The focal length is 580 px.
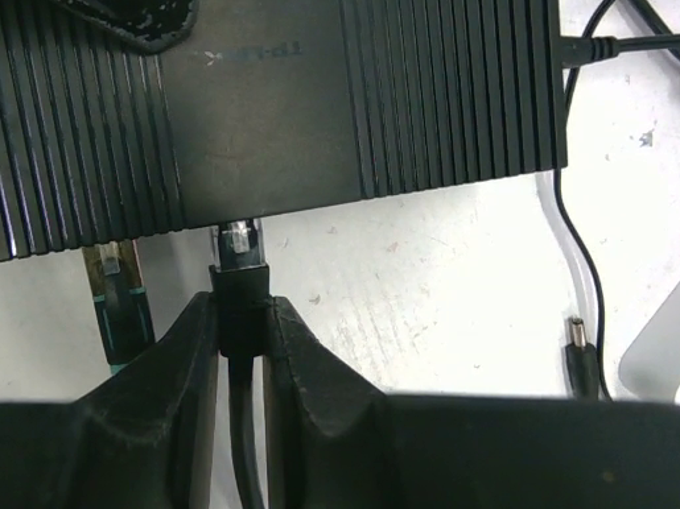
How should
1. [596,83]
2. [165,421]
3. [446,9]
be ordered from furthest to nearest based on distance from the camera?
1. [596,83]
2. [446,9]
3. [165,421]

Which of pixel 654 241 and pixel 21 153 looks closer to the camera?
pixel 21 153

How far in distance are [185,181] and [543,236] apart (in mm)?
120

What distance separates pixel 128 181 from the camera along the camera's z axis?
109 mm

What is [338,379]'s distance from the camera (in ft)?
0.296

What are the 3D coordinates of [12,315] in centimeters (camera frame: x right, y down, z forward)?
(-8.7, 1.7, 14.2)

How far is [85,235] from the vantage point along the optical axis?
108 millimetres

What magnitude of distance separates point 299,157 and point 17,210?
0.057 meters

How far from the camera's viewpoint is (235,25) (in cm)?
10.9

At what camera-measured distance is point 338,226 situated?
165mm

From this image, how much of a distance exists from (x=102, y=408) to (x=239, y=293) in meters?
0.059

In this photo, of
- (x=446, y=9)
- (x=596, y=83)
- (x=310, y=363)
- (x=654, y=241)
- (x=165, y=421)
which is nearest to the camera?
(x=165, y=421)

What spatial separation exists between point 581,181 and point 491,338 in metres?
0.056

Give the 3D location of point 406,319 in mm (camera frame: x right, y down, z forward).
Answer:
(19, 20, 180)

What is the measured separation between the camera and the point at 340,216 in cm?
16.5

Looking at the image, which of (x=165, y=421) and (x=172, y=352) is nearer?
(x=165, y=421)

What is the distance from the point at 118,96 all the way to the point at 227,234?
0.037m

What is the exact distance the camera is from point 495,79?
0.128 metres

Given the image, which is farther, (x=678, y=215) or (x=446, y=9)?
(x=678, y=215)

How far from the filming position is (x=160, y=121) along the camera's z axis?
10.8 cm

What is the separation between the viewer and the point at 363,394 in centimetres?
8.5

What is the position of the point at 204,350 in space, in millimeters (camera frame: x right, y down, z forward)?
(-25, 17, 102)

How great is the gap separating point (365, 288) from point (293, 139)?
67mm
